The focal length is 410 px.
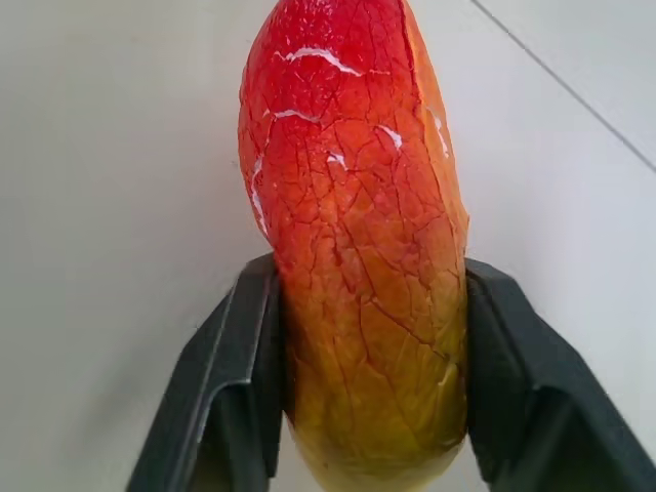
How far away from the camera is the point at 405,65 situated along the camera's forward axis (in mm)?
68

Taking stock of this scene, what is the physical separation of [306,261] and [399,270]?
0.048 ft

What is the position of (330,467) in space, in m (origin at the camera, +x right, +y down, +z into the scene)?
(0.001, 0.038, 0.069)

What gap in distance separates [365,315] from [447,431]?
2.5 cm

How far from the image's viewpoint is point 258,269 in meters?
0.07

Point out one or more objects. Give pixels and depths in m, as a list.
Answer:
- mango (354, 236): 0.064 m

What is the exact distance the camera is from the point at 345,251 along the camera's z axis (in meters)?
0.06

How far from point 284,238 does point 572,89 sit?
19.7 cm

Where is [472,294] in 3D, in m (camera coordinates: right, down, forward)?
(0.026, 0.008, 0.069)

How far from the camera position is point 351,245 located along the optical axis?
0.211 feet

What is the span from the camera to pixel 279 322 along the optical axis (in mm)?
70

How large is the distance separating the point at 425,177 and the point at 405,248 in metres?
0.01

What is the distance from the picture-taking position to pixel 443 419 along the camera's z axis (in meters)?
0.07

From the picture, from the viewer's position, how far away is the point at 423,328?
6.5cm

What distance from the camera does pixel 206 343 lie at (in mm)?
61
